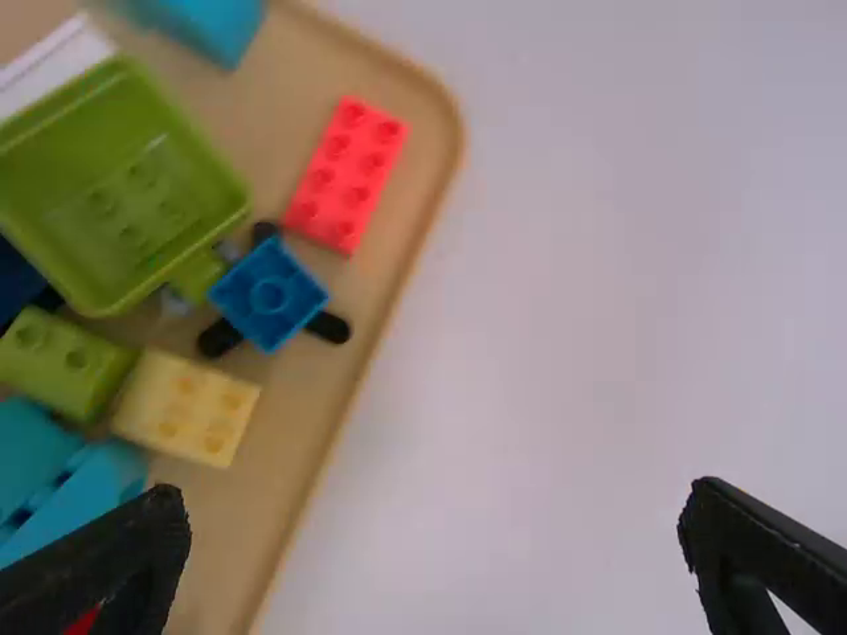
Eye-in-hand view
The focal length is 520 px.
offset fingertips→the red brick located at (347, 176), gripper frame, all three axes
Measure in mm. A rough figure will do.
Left: 37 mm / up: 33 mm / forward: 149 mm.

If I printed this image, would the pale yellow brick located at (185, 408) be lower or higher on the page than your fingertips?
Higher.

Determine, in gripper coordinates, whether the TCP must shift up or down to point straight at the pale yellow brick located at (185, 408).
Down.

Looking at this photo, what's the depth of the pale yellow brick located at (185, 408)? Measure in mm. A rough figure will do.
185 mm.

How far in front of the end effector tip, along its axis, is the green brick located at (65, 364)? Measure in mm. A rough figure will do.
74 mm.

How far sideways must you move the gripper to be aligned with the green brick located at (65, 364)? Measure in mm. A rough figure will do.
Left: 121 mm.

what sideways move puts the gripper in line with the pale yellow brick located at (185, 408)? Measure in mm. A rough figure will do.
Left: 90 mm.

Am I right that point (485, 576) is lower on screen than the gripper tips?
Yes.

